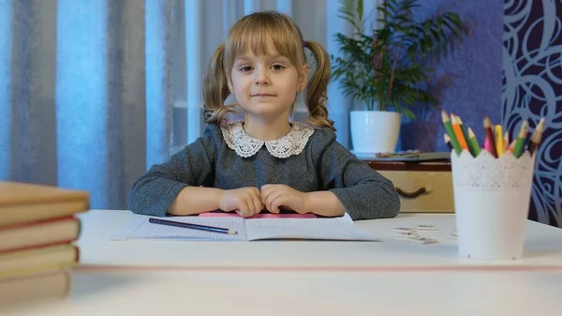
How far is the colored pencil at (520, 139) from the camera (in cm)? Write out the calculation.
Opposite edges: (526, 120), (516, 157)
Real size across the line of sight ≈ 4.4 cm
Size in the image = √((526 − 516)² + (157 − 120)²) = 38 px
Focal length ≈ 650 px
Depth = focal length × real size / size in the image = 650 × 4.4 / 38 = 75.3 cm
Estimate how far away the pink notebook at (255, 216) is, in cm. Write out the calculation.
Opposite edges: (199, 214), (316, 216)
Real size across the line of sight ≈ 21.7 cm
Size in the image = √((316 − 199)² + (216 − 214)²) = 117 px
Depth = focal length × real size / size in the image = 650 × 21.7 / 117 = 120.6 cm
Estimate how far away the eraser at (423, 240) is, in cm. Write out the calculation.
Opposite edges: (408, 238), (438, 241)
Real size across the line of sight ≈ 4.3 cm
Size in the image = √((438 − 408)² + (241 − 238)²) = 30 px
Depth = focal length × real size / size in the image = 650 × 4.3 / 30 = 93.2 cm
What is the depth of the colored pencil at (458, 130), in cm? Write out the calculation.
Opposite edges: (453, 114), (464, 150)
Real size across the line of sight ≈ 4.6 cm
Size in the image = √((464 − 453)² + (150 − 114)²) = 38 px
Depth = focal length × real size / size in the image = 650 × 4.6 / 38 = 78.7 cm
